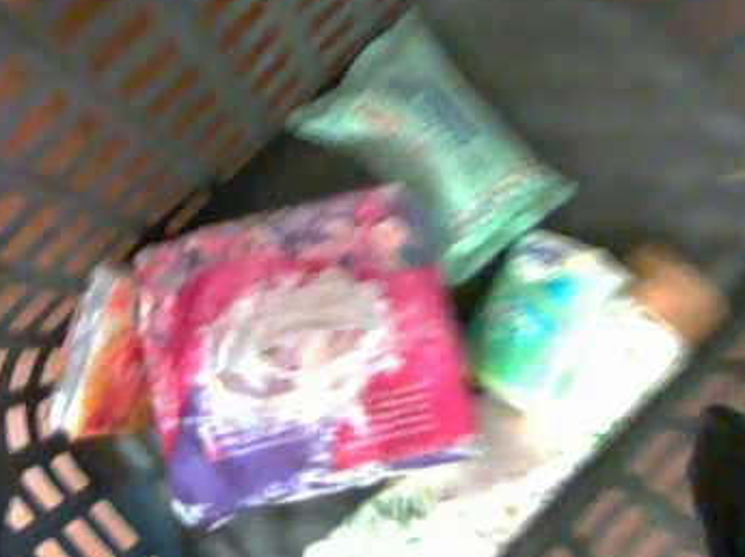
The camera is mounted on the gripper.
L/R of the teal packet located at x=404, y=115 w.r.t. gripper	right
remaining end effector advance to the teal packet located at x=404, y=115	24.2 cm
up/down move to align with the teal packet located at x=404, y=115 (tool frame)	down 3.6 cm
